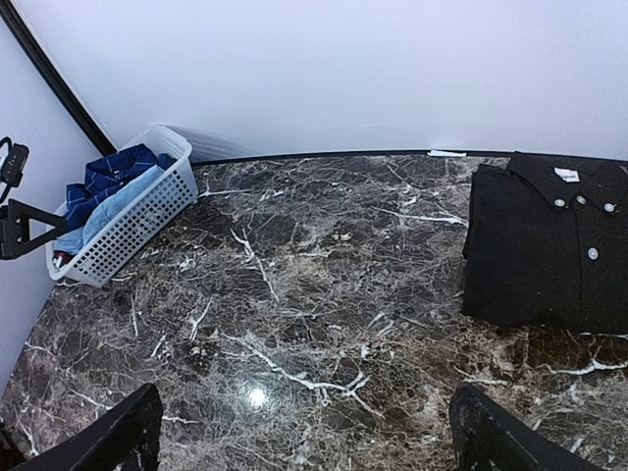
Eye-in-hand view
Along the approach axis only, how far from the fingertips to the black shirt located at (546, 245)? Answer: 18.7 centimeters
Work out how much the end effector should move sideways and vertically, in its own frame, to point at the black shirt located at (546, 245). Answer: right by 24.2 centimeters, down by 4.2 centimeters
